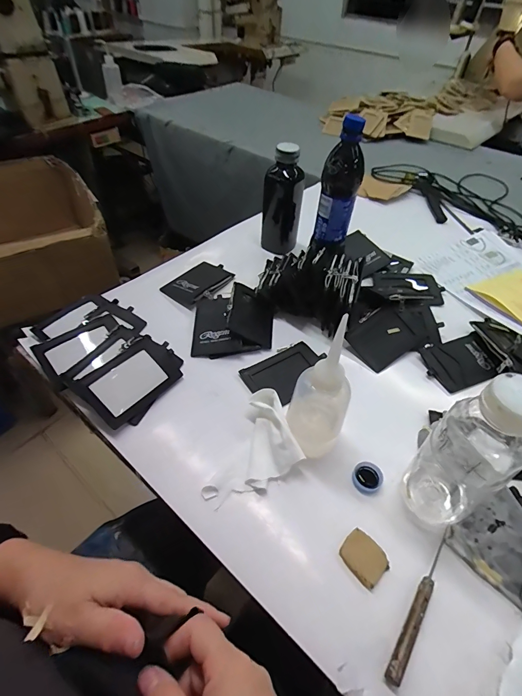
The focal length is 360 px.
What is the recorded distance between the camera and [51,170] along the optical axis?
103.2cm

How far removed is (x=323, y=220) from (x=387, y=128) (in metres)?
0.899

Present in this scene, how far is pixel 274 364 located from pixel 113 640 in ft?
1.086

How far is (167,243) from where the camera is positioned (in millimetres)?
1601

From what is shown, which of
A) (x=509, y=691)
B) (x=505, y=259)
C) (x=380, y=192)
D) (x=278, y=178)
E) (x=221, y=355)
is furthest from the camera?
(x=380, y=192)

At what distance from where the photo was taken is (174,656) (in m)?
0.223

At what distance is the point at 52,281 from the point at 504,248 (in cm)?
122.6

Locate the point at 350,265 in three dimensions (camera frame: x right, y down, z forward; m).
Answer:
(0.136, -0.125, 0.537)

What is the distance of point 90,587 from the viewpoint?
23.9 centimetres

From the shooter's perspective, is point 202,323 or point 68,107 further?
point 68,107

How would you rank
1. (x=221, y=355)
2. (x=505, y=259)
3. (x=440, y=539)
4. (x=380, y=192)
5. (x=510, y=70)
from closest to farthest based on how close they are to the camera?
(x=440, y=539) → (x=221, y=355) → (x=505, y=259) → (x=380, y=192) → (x=510, y=70)

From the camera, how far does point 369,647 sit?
29.1 centimetres

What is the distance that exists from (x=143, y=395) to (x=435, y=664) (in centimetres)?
37.4

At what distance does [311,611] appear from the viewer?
12.37 inches

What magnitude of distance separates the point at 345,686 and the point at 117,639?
7.36 inches

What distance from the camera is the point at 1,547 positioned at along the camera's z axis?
26.0 cm

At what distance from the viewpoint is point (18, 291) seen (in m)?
1.101

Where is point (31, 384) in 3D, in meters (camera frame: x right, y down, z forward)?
(-0.846, 0.134, 1.312)

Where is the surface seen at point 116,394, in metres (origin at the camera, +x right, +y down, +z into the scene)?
(-0.169, 0.054, 0.416)

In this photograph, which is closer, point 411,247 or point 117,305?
point 117,305

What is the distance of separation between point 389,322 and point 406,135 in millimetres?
1035

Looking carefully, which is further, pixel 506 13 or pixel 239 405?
pixel 506 13

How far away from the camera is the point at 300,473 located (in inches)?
15.18
